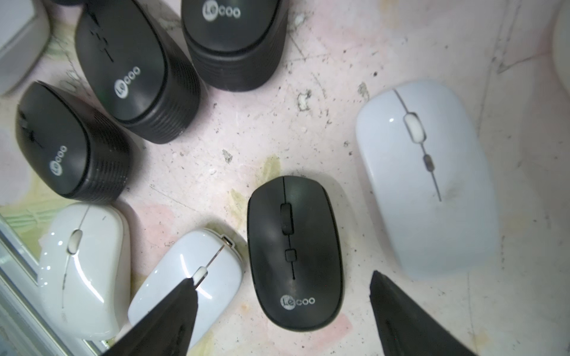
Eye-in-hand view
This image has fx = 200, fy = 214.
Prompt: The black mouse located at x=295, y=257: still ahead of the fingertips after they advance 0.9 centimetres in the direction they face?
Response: Yes.

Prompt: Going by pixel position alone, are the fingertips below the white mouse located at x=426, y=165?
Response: Yes.

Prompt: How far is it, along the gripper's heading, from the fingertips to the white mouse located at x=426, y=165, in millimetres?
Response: Roughly 32 millimetres ahead of the tips.

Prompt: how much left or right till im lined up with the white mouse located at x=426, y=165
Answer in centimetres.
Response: From here, 7 centimetres to the right.

